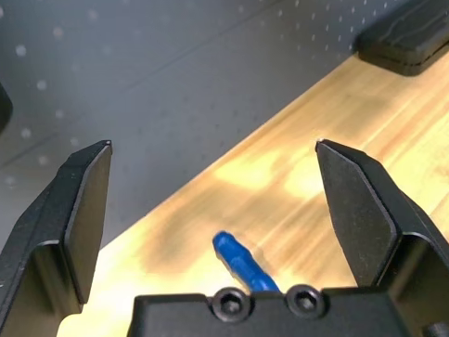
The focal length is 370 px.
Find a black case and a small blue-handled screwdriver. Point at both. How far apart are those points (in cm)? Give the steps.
Black case: pixel (393, 51), depth: about 43.9 cm
Small blue-handled screwdriver: pixel (237, 257), depth: about 28.9 cm
Gap across the image: about 28.6 cm
Depth gap = 43.9 - 28.9 = 15.0 cm
Straight-line distance = sqrt(gap across the image^2 + depth gap^2) = sqrt(28.6^2 + 15.0^2) = 32.3 cm
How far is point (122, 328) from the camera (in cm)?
27.2
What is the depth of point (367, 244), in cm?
9.3
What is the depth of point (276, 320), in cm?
5.8
